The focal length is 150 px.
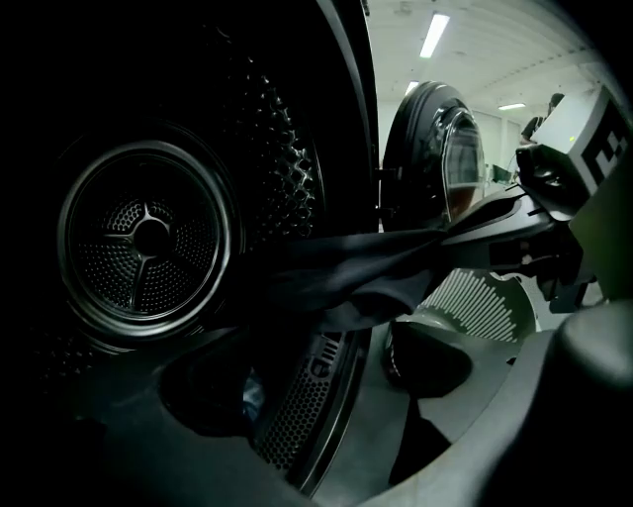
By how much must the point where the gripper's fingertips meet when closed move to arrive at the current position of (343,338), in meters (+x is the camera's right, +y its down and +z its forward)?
(0.026, 0.071, 0.091)

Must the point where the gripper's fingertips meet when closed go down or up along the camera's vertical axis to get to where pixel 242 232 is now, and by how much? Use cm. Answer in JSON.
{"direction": "up", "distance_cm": 12.7}

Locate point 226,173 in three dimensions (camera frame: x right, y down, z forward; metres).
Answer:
(-0.282, -0.237, 0.373)

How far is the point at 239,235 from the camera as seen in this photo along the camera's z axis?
1.571 ft

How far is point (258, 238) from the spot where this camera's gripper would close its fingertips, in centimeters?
43.8

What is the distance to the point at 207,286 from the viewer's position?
39.8cm

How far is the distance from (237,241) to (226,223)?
0.237ft

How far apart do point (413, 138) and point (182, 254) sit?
58.0 centimetres

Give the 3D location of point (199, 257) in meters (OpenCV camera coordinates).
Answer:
(-0.366, 0.014, 0.381)

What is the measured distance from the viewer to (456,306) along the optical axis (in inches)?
15.04

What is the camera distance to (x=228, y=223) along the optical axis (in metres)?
0.45

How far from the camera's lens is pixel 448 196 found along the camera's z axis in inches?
8.17

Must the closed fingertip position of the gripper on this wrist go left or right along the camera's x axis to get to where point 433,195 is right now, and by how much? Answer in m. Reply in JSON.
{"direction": "right", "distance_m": 0.188}

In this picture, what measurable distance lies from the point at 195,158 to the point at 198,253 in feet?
0.88

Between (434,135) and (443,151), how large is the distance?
3.1 centimetres

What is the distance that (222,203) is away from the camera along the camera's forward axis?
413mm

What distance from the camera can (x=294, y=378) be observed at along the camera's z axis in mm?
149

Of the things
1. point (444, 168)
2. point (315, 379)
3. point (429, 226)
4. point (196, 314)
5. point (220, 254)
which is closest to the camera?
point (315, 379)

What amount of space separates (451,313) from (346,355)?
473mm

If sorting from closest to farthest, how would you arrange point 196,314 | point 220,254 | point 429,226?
point 429,226 < point 196,314 < point 220,254

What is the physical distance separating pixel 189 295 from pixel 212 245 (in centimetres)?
17.1

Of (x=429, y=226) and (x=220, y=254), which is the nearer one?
(x=429, y=226)

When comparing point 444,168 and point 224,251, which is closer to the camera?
point 444,168

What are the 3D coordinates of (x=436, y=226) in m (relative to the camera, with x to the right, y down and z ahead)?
(0.224, -0.052, 0.245)

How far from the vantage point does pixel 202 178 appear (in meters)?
0.34

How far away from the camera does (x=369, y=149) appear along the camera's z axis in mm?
177

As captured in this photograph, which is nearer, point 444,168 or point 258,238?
point 444,168
